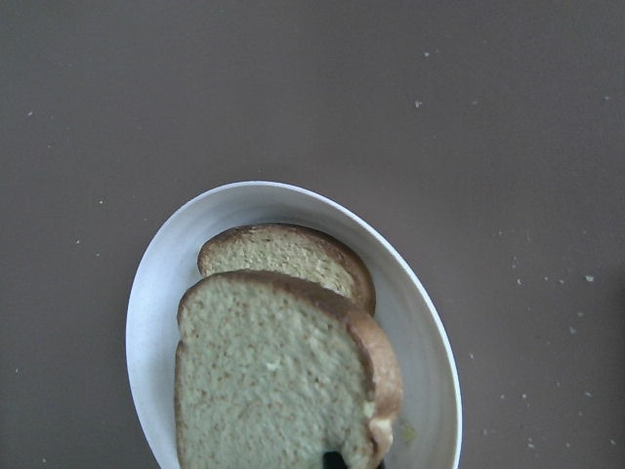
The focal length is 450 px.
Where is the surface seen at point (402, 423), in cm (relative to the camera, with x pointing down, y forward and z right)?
(9.4, 22.2, 4.4)

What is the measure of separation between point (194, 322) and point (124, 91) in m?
0.187

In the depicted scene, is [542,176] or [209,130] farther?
[209,130]

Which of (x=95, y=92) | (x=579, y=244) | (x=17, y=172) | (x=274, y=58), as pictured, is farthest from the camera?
(x=17, y=172)

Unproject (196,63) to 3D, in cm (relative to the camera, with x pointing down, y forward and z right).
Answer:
(-10.3, 27.4, -7.1)

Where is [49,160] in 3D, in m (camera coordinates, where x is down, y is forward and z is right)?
(-0.056, 0.352, -0.206)

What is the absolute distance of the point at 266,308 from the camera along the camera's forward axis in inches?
6.93

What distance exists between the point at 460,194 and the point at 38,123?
328 millimetres

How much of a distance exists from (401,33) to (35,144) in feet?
0.992

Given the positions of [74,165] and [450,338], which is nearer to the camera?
[450,338]

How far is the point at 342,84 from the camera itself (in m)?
0.230

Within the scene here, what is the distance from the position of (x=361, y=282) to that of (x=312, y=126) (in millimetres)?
88

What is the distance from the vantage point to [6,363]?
16.05 inches

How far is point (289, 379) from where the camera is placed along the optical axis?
17.0 cm

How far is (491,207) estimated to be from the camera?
0.200 metres

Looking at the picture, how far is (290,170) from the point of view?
0.247 metres

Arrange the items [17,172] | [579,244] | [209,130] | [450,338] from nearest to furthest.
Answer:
[579,244] < [450,338] < [209,130] < [17,172]

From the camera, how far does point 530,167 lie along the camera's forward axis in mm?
191

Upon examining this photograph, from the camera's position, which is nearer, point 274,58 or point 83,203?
point 274,58

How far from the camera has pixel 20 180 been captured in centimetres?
37.3

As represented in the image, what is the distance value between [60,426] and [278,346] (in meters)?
0.304

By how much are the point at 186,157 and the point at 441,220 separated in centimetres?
16.3

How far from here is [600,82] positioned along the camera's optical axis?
0.581 feet
